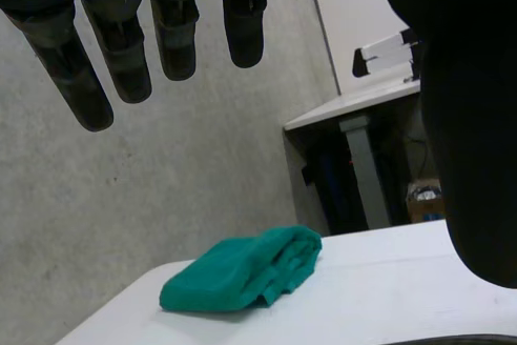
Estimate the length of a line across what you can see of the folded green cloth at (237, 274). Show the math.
True size ≈ 24.8 cm
Edges: (161, 292), (317, 256)
Size in the image = √((317 - 161)² + (292 - 256)²) = 160 px
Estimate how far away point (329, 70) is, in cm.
255.4
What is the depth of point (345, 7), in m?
2.465
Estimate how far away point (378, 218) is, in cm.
171.7
